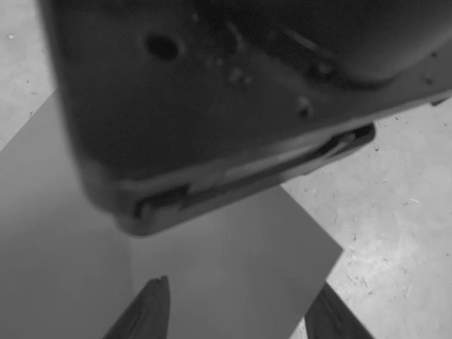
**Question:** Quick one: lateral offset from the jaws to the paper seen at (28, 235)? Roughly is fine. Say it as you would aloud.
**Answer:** left: four inches

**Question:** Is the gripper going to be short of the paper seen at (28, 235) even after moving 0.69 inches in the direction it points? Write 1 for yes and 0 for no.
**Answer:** 1

